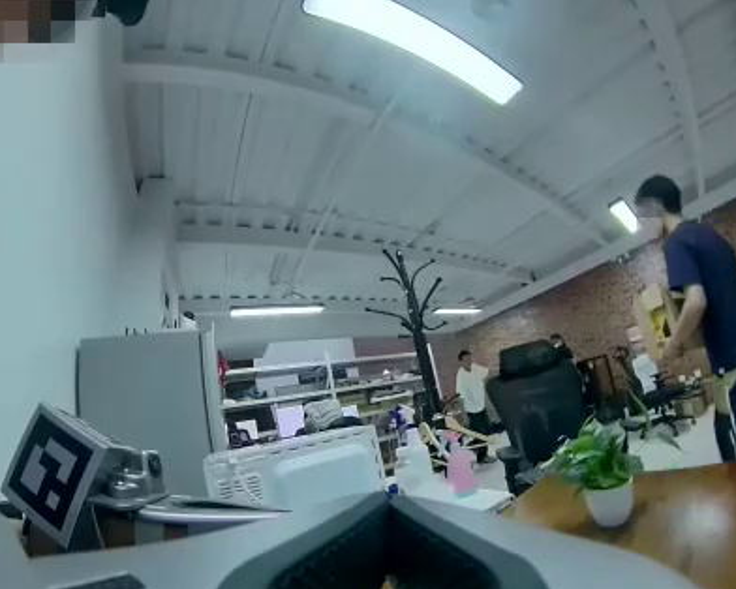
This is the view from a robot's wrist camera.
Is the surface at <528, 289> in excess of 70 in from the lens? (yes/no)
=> yes
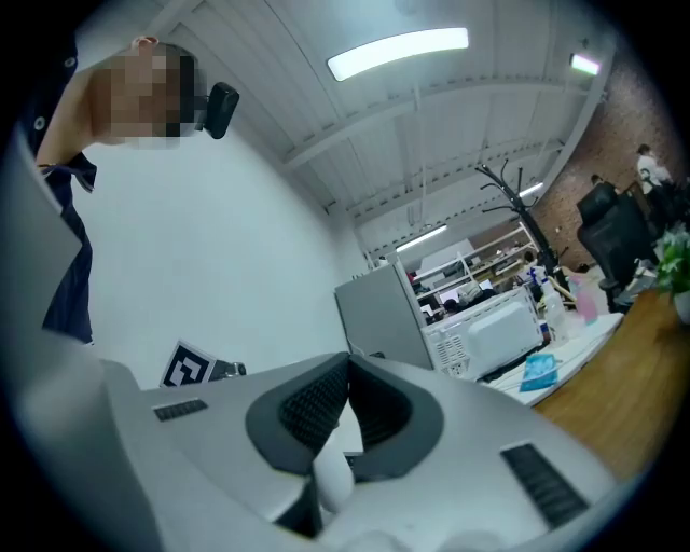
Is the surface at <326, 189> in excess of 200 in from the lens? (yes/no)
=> no
